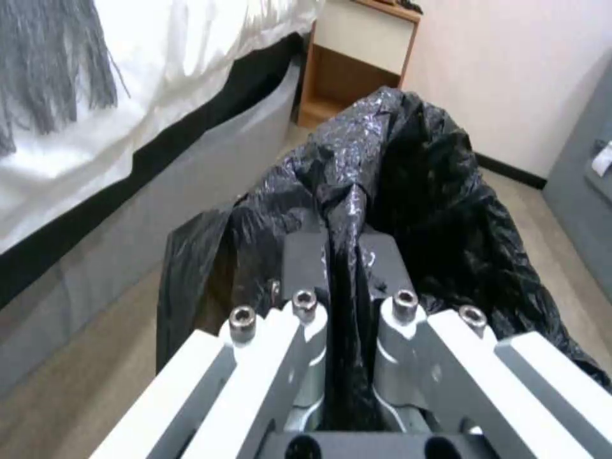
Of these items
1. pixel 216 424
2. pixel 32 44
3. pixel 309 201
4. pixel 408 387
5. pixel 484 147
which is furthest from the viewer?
pixel 484 147

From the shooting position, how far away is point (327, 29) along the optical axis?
4.063ft

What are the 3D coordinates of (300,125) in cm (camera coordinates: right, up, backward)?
(-2.4, 34.5, -141.3)

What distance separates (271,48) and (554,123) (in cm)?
136.2

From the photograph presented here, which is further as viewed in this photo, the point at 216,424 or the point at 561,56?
the point at 561,56

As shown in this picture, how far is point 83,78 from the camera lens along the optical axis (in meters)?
0.307

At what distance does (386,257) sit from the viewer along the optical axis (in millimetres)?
108

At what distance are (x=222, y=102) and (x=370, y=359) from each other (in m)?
0.758

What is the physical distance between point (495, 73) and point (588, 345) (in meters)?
0.976

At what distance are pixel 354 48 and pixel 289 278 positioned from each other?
128.0cm

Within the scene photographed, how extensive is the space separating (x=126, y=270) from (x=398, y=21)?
1104mm

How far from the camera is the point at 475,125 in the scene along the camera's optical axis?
154.0 centimetres

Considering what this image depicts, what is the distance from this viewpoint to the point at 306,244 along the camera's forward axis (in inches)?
4.50

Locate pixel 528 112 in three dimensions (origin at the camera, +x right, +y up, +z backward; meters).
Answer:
(1.054, 0.408, -1.466)

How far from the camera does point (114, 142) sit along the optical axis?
1.203ft

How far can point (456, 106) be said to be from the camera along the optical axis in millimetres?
1529

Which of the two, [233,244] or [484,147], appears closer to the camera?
[233,244]

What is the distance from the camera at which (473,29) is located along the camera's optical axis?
55.30 inches

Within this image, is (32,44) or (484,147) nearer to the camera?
(32,44)

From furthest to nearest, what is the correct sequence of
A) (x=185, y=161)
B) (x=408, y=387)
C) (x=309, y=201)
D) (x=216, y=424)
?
(x=185, y=161) > (x=309, y=201) > (x=408, y=387) > (x=216, y=424)

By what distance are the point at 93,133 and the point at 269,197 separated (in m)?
0.298

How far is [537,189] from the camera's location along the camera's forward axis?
1.568 meters

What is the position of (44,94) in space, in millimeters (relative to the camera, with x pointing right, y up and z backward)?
(-239, 91, -282)
